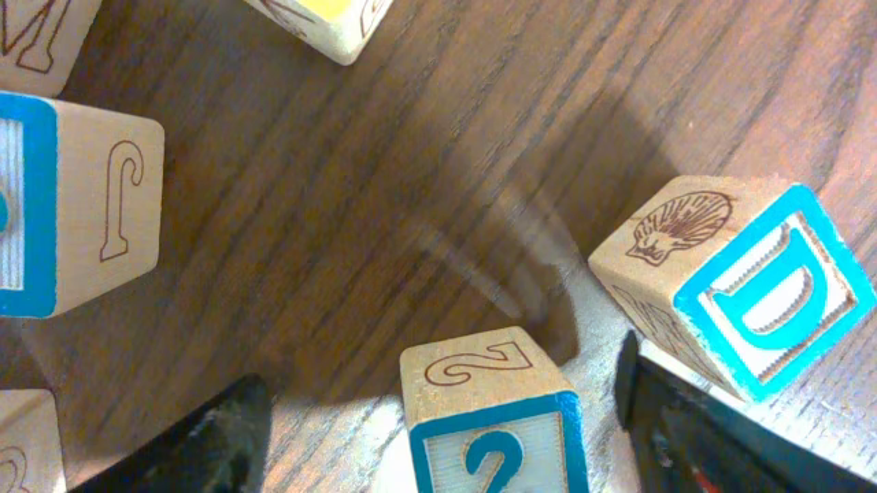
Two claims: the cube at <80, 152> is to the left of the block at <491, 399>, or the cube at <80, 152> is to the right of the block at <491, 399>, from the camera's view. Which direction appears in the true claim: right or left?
Left.
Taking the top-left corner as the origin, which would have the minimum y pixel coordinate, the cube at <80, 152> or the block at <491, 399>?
The cube.
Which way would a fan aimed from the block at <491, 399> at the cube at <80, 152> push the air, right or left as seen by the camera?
Left.
